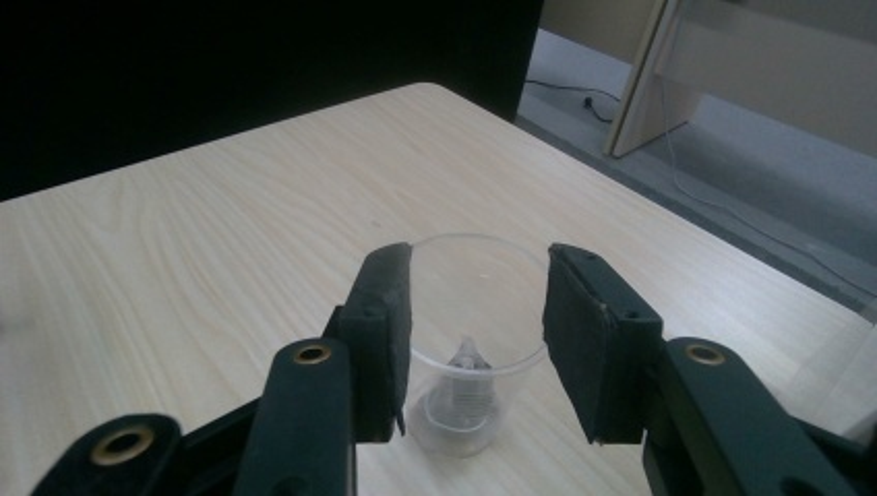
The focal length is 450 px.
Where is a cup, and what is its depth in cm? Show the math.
Pixel: (478, 277)
Edge pixels: (472, 454), (481, 235)
Apparent span = √((481 - 472)² + (454 - 235)²) = 219 px
Physical span ≈ 10.6 cm
Depth = focal length × physical span / apparent span = 450 × 10.6 / 219 = 21.8 cm
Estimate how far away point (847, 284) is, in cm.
127.0
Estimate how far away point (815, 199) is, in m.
1.546
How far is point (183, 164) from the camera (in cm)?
38.3
